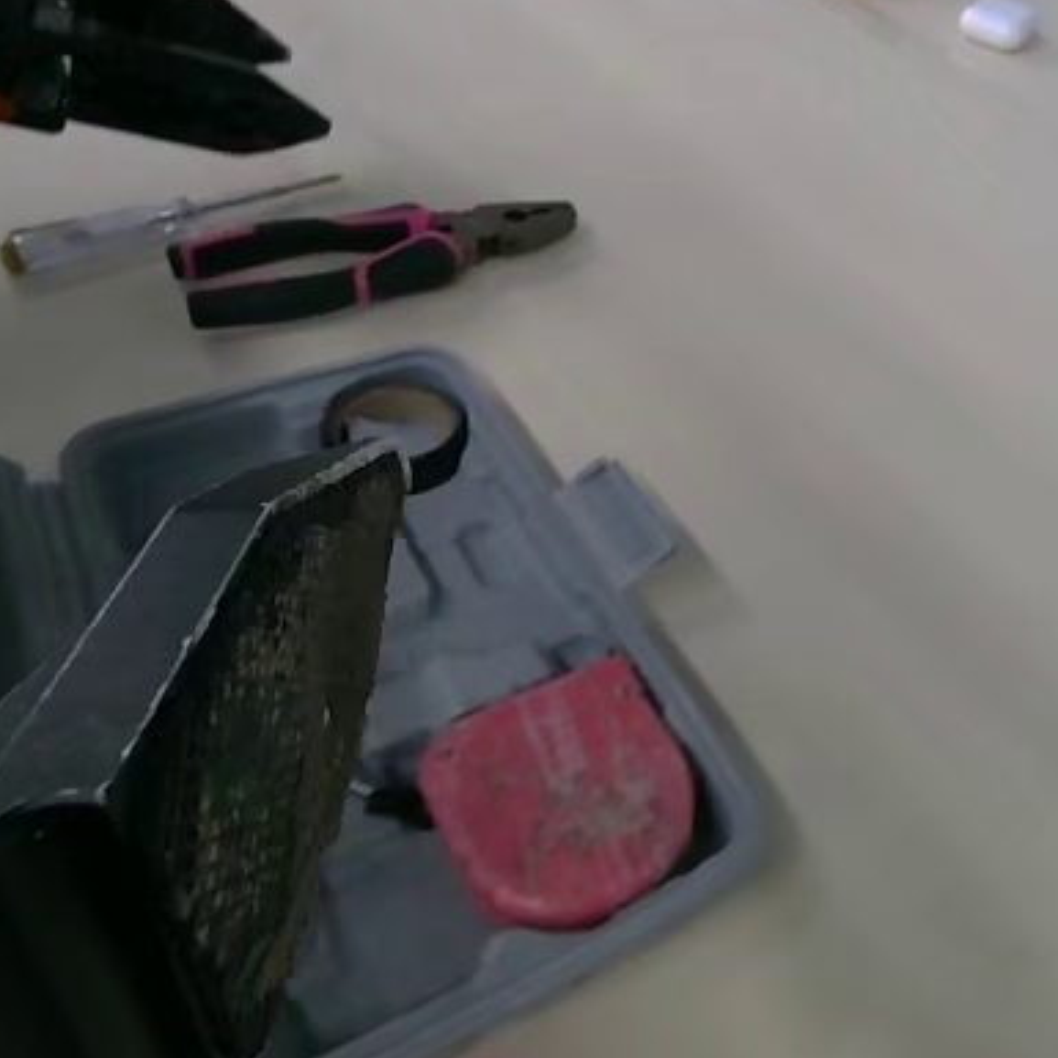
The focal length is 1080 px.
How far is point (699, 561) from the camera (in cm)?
31.9
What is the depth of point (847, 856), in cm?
25.7
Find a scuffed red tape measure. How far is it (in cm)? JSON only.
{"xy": [556, 790], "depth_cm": 24.5}
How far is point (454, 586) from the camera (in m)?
0.296
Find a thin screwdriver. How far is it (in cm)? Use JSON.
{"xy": [39, 248], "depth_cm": 39.0}
